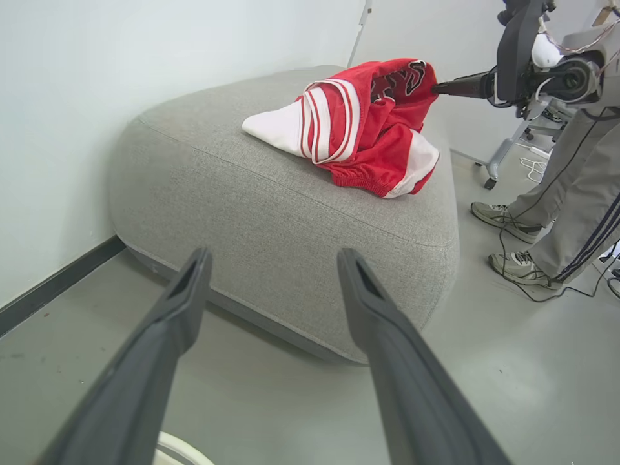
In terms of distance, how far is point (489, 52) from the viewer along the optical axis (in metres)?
1.62

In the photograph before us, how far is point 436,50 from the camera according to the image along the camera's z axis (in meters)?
1.63

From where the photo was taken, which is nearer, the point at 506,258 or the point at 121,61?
the point at 121,61

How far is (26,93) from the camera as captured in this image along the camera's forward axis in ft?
1.10

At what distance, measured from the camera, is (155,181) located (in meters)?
0.43

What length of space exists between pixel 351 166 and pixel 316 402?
1.308 feet

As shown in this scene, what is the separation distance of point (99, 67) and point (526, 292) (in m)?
1.23

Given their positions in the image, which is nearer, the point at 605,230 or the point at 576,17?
the point at 605,230

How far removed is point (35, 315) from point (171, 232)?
28.3cm

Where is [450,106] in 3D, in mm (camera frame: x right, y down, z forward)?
(771, -692, 1839)

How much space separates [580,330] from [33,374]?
4.360 feet

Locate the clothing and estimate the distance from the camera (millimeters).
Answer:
[363, 128], 417 millimeters

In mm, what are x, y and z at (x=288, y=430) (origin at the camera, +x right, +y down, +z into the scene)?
(-33, 317, 483)

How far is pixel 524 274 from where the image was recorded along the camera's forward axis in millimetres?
1050

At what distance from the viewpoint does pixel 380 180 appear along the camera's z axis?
426 mm

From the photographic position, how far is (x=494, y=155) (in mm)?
1931

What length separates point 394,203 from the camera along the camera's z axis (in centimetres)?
44.2

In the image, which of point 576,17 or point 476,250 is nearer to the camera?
point 476,250
